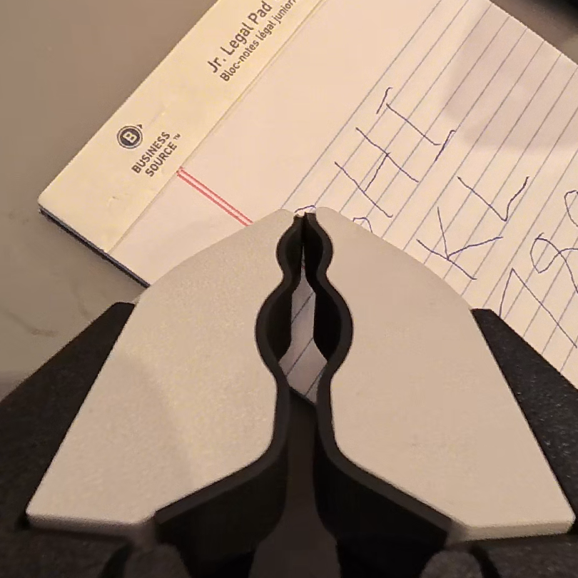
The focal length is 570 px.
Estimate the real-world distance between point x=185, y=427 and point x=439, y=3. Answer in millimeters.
~150 millimeters
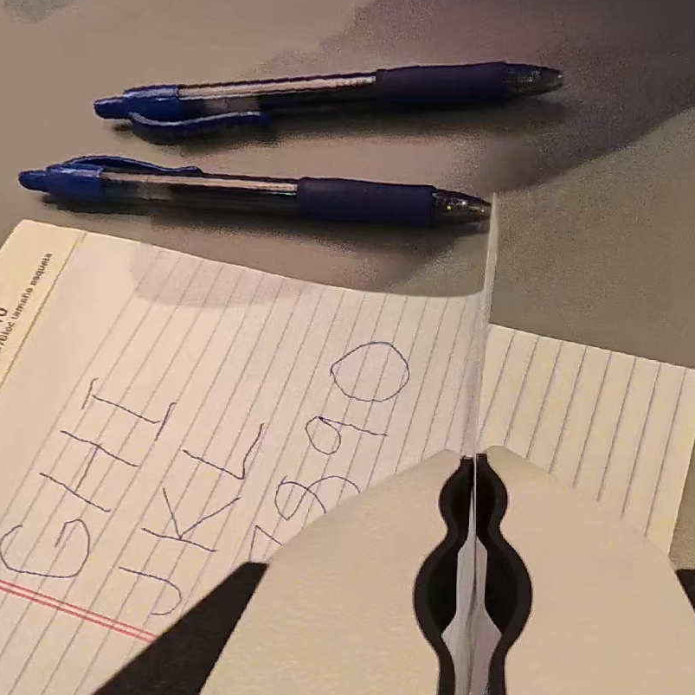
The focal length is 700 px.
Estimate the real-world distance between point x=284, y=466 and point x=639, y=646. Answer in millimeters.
~121 millimeters
